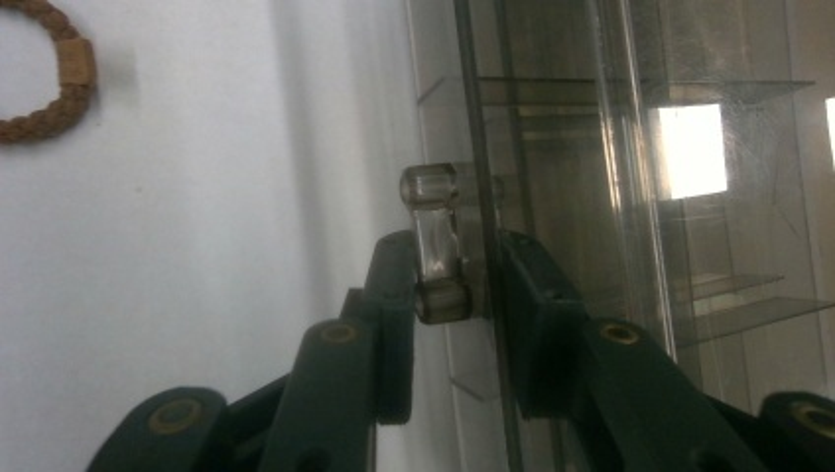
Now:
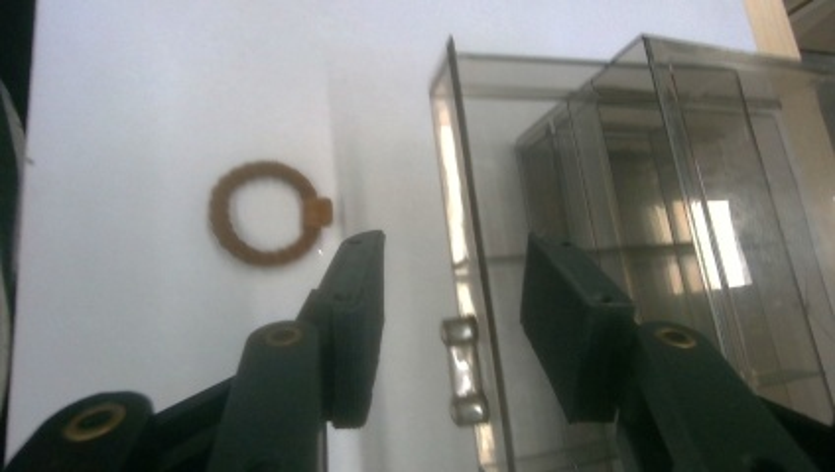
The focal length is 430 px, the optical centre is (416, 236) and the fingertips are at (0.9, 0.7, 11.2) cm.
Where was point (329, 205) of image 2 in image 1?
[90, 49]
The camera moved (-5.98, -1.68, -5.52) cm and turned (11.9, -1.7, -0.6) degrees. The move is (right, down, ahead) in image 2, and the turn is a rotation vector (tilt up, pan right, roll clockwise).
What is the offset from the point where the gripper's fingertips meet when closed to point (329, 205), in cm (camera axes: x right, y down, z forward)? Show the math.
Match in image 1: (90, 49)
Lens distortion: small
Without the rotation = (90, 49) rotated by (-11.9, 1.7, 0.6) degrees = (131, 147)
Disparity in x = 131 - 329 = -198 px
Pixels from centre = 131 - 416 = -285 px
Depth = (focal length × move right - pixels from centre × move ahead) / disparity = (430 × (-5.98) - (-285) × (-5.52)) / (-198) = (-2571.4 - 1573.2) / (-198) = -4144.6 / (-198) = 20.9 cm
Right of the camera = (x - centre x) × depth / focal length = (329 - 416) × 20.9 / 430 = -4.2 cm
Down from the camera = (y - centre y) × depth / focal length = (205 - 236) × 20.9 / 430 = -1.5 cm
Offset = (right, down, depth) - fingertips = (-4.2, -1.5, 20.9) - (0.9, 0.7, 11.2) = (-5.1, -2.2, 9.7) cm
Between the fingers? no
